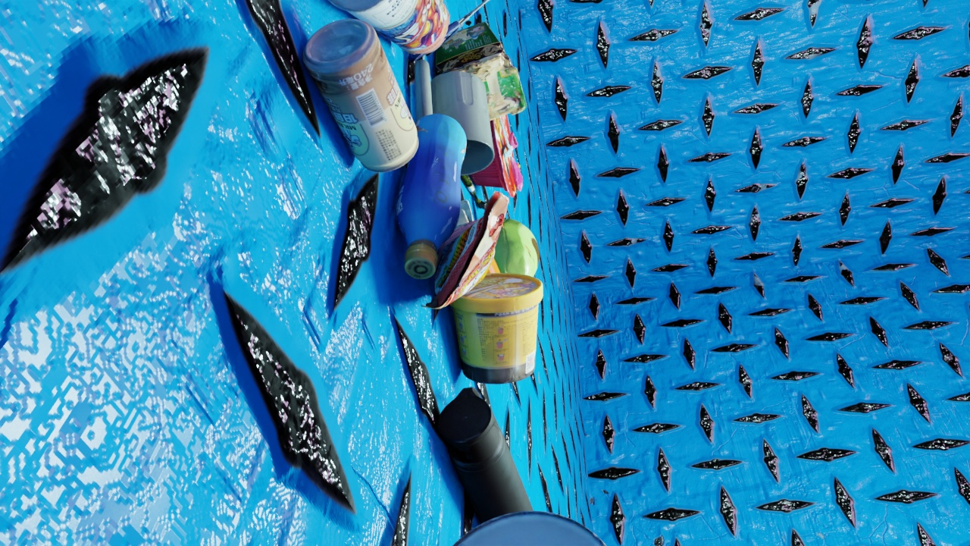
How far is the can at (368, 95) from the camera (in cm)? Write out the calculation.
Opposite edges: (327, 24), (398, 168)
Real span across the line of sight: about 12.9 cm
Span in the image = sqrt((398 - 327)^2 + (168 - 24)^2) = 161 px
Focal length: about 700 px
Distance = focal length * real span / span in the image = 700 * 12.9 / 161 = 56.1 cm
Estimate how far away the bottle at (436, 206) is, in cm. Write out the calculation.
Opposite edges: (446, 115), (414, 278)
Real span across the line of sight: about 17.1 cm
Span in the image = sqrt((446 - 414)^2 + (278 - 115)^2) = 166 px
Distance = focal length * real span / span in the image = 700 * 17.1 / 166 = 72.1 cm
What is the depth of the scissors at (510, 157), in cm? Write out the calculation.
Opposite edges: (500, 117), (522, 188)
Real span across the line of sight: about 12.1 cm
Span in the image = sqrt((522 - 500)^2 + (188 - 117)^2) = 74 px
Distance = focal length * real span / span in the image = 700 * 12.1 / 74 = 114.5 cm
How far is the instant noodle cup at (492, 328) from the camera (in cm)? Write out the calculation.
Opposite edges: (497, 273), (497, 383)
Real span across the line of sight: about 13.7 cm
Span in the image = 383 - 273 = 110 px
Distance = focal length * real span / span in the image = 700 * 13.7 / 110 = 87.2 cm
